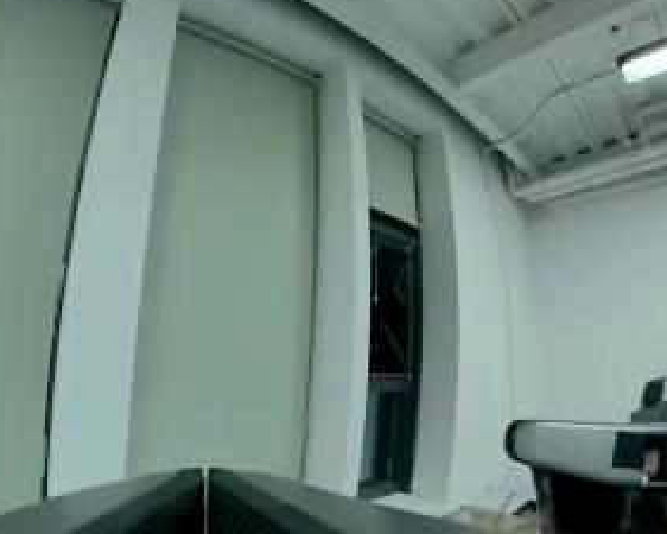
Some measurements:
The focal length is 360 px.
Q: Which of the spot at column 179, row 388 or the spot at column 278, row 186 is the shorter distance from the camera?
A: The spot at column 179, row 388
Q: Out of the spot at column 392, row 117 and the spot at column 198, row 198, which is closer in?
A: The spot at column 198, row 198
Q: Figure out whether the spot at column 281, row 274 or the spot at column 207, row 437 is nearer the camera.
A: The spot at column 207, row 437
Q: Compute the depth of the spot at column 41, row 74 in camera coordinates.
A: 0.84 m
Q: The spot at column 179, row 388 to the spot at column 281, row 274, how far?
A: 0.60 m
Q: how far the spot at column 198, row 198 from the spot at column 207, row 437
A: 0.86 m
